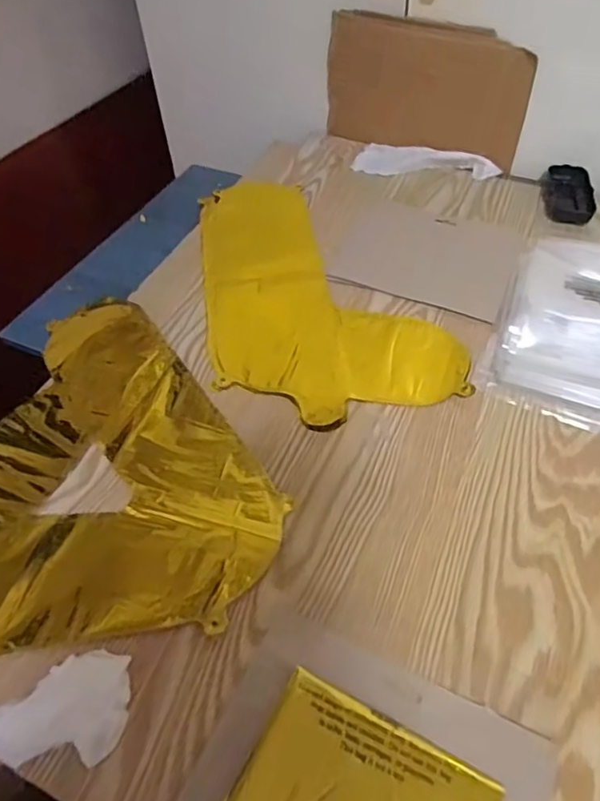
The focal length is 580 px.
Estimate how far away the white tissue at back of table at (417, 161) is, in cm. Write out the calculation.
Endpoints: (354, 160), (501, 169)
Physical span ≈ 20.5 cm
Apparent span = √((501 − 354)² + (169 − 160)²) = 147 px
Distance = focal length × physical span / apparent span = 580 × 20.5 / 147 = 80.9 cm
